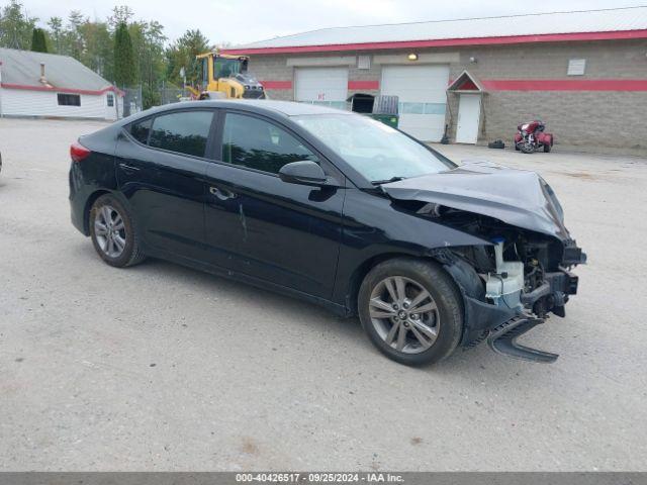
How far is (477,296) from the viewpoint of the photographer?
3.25 metres

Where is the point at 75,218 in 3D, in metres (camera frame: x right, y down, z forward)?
(-2.45, -0.23, 5.32)

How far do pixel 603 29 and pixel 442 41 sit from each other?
267 inches

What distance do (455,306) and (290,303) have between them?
5.31ft

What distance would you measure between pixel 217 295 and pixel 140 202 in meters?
1.09

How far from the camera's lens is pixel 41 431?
268 centimetres

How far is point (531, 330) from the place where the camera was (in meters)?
4.06

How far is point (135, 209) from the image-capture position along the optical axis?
4785mm

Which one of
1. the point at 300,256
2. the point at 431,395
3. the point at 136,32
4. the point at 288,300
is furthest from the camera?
the point at 136,32

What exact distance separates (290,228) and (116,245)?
6.82ft

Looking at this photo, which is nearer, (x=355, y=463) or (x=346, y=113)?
(x=355, y=463)

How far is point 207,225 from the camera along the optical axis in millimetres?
4320

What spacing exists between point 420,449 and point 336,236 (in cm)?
151

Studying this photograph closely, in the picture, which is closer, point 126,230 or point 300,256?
point 300,256

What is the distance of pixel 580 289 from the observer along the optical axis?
16.6ft

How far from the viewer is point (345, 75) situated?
29391 mm

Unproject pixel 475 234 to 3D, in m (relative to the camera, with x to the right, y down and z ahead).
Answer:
(0.92, -0.05, 3.28)

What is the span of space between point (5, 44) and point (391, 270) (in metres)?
86.8

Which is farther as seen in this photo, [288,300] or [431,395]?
[288,300]

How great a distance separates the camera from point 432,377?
11.1 feet

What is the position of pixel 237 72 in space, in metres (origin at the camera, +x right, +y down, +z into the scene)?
(-3.97, -7.83, 24.80)

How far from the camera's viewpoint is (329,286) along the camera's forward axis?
378cm

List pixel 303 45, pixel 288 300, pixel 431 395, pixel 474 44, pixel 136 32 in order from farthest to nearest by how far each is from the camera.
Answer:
1. pixel 136 32
2. pixel 303 45
3. pixel 474 44
4. pixel 288 300
5. pixel 431 395
